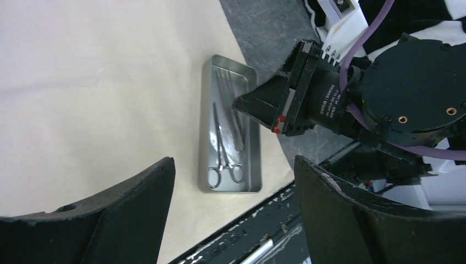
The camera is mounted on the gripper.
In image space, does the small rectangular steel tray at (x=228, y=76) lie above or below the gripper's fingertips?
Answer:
above
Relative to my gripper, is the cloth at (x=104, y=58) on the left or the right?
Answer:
left
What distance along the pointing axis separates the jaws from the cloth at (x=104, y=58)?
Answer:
around 17.3 centimetres
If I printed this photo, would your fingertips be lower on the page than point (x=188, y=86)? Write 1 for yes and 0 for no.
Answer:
1
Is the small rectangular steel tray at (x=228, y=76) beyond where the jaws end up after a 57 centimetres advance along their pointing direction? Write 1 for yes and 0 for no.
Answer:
0
